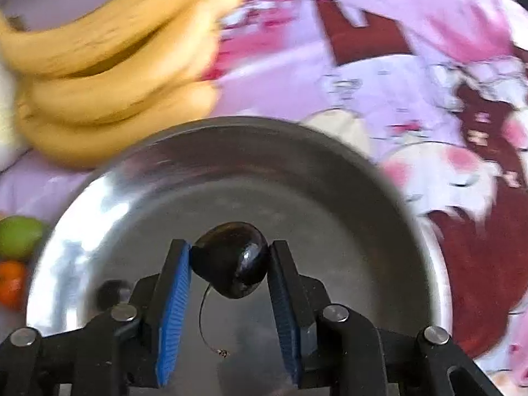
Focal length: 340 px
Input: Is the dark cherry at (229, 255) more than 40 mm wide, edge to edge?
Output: no
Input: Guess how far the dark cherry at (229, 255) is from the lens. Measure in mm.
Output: about 115 mm
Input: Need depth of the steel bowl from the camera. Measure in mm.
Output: about 205 mm
